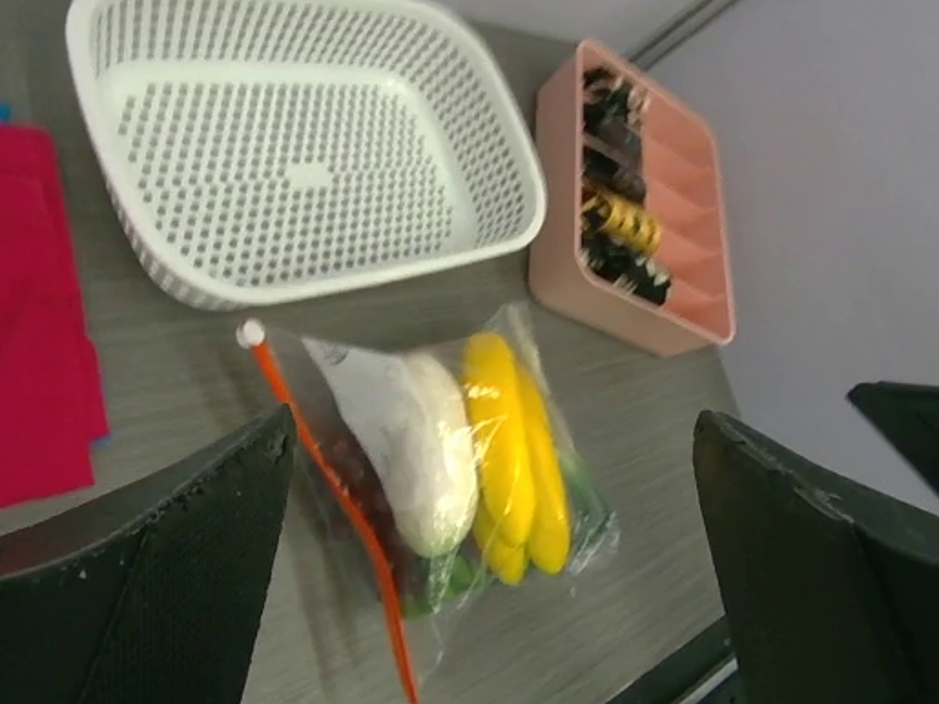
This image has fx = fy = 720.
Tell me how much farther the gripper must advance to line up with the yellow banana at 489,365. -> About 21.3cm
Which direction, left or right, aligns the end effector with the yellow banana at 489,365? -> Left
